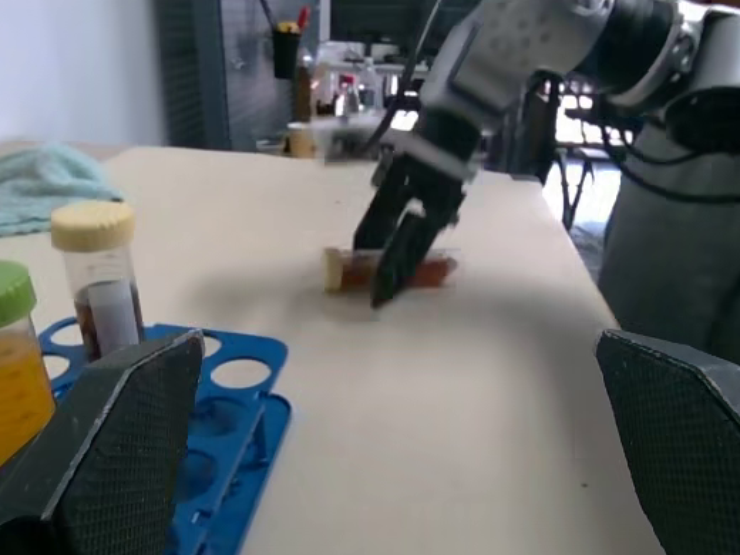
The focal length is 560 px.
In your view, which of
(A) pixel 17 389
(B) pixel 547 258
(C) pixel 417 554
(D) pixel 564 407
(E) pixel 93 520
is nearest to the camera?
(E) pixel 93 520

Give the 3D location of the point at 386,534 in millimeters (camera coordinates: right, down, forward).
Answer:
(7, 107, 229)

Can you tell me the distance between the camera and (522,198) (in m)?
0.715

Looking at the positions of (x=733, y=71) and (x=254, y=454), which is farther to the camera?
(x=733, y=71)

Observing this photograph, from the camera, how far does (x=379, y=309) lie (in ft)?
1.333

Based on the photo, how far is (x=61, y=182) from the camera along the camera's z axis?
1.912ft

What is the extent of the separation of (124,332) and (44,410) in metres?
0.057

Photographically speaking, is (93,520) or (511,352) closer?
(93,520)

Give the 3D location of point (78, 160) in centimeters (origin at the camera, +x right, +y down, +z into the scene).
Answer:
(-32.8, -13.3, 62.1)

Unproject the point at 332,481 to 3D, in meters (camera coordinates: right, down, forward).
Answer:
(-0.017, 0.094, 0.254)

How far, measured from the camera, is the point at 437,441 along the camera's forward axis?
28.2 centimetres

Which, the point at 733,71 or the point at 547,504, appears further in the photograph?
the point at 733,71

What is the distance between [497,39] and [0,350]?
313 mm

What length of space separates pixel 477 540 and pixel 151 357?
0.638 ft

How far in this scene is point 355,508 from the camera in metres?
0.240

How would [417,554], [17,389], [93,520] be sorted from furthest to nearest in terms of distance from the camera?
[417,554], [17,389], [93,520]

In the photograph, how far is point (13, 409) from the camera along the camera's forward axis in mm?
185

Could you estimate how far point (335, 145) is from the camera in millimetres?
405

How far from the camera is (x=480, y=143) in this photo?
0.391 meters

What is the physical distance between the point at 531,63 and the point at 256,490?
0.296 m

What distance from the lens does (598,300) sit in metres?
0.450

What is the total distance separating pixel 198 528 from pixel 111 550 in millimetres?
127

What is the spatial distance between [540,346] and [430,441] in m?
0.127
